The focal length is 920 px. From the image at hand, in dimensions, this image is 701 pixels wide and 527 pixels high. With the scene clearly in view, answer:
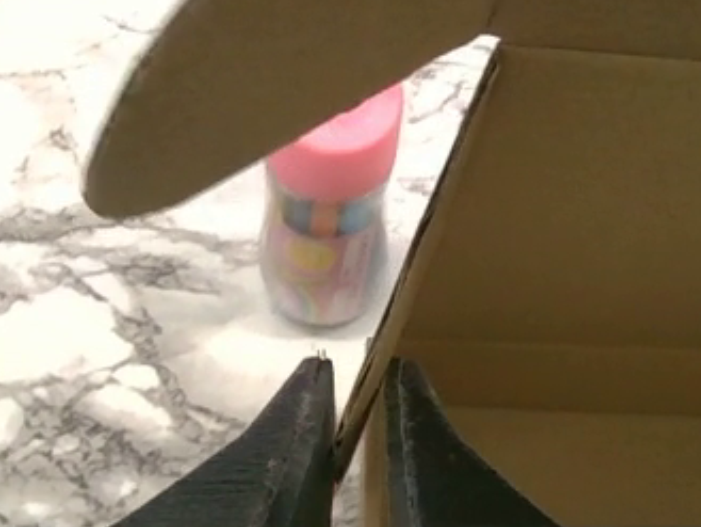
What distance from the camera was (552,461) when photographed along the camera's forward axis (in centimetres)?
31.8

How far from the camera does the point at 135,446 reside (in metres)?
0.342

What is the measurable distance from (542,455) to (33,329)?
0.652 ft

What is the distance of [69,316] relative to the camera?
0.367 metres

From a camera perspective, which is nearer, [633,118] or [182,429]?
[633,118]

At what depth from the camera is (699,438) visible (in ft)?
1.064

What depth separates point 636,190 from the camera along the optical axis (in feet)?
0.534

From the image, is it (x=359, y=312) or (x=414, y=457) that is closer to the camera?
(x=414, y=457)

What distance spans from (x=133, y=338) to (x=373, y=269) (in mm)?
98

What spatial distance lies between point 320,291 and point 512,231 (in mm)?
163

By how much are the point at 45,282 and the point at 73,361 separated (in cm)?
3.7

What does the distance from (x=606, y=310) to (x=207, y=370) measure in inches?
7.06

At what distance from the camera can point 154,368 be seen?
358 millimetres

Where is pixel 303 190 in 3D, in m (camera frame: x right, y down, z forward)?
(-0.014, -0.022, 0.283)

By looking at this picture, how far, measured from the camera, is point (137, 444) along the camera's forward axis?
343mm

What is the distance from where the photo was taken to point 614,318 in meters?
0.233

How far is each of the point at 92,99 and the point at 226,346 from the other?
0.451 feet

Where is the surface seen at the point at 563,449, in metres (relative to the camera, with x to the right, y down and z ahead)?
(0.075, 0.065, 0.320)

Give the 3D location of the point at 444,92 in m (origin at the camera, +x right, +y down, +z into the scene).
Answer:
(0.044, -0.080, 0.431)

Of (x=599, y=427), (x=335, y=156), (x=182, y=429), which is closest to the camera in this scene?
(x=335, y=156)

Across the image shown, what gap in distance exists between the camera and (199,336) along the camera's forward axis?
365 millimetres

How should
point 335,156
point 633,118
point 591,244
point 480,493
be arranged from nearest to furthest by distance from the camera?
1. point 480,493
2. point 633,118
3. point 591,244
4. point 335,156

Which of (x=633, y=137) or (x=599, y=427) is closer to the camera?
(x=633, y=137)
